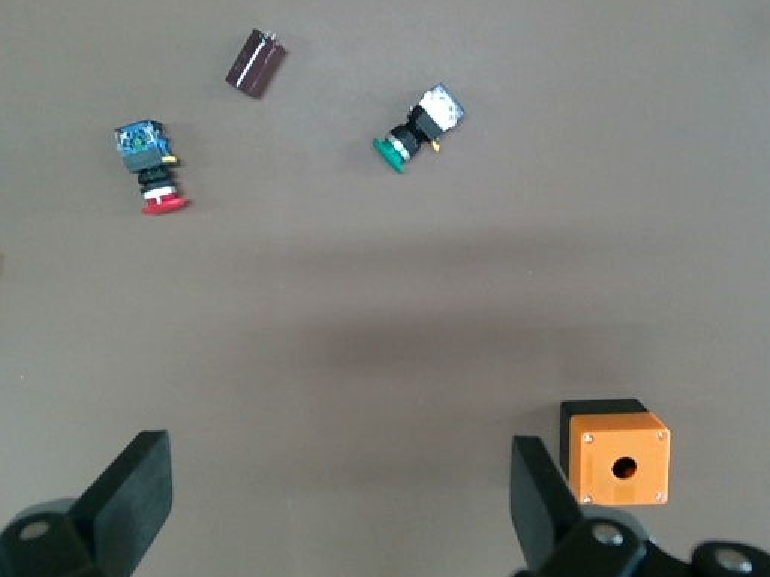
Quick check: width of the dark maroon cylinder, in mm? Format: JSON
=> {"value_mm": 32}
